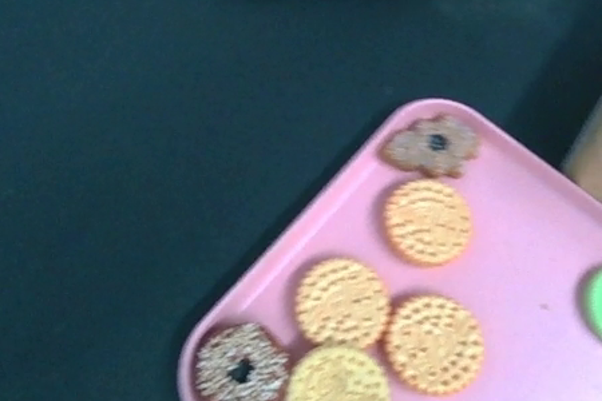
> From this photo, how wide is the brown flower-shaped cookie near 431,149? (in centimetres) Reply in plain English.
The real width of the brown flower-shaped cookie near 431,149 is roughly 3.3 cm.
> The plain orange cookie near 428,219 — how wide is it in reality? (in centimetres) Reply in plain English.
To grasp the plain orange cookie near 428,219, the gripper must open about 4.6 cm.
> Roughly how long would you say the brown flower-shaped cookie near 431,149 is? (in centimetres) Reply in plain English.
The overall length of the brown flower-shaped cookie near 431,149 works out to 5.1 cm.
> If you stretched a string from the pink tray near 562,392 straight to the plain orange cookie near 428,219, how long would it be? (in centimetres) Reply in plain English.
The straight-line distance between the pink tray near 562,392 and the plain orange cookie near 428,219 is 10.5 cm.
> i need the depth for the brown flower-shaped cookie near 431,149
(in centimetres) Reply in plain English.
The camera sees the brown flower-shaped cookie near 431,149 at a depth of 32.5 cm.
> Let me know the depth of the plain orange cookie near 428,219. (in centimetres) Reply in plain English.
Looking through the camera, the plain orange cookie near 428,219 is about 30.7 cm away.
